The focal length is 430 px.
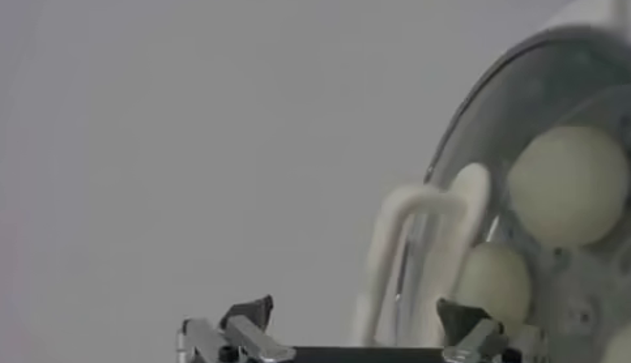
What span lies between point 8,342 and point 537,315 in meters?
0.622

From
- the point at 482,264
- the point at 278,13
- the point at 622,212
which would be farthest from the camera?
the point at 278,13

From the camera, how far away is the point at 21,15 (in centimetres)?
54.8

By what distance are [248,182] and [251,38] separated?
17.7 centimetres

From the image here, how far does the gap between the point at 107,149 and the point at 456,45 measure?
18.05 inches

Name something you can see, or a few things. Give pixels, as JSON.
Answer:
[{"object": "perforated tray", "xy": [567, 186]}]

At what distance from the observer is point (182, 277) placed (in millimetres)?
564

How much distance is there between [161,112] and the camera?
0.552 metres

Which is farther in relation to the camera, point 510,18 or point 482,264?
point 510,18

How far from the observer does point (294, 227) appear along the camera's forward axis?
1.859 feet

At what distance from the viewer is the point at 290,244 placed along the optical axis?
1.863 ft

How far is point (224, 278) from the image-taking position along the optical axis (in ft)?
1.850

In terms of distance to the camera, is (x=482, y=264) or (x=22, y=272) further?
(x=22, y=272)

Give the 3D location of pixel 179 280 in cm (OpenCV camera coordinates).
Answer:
(-17.6, 12.9, 56.5)

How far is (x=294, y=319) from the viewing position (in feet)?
1.873

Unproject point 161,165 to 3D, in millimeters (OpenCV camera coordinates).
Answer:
(-193, -20, 556)

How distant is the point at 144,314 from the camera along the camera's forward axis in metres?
0.564

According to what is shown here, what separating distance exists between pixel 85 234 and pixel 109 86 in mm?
189
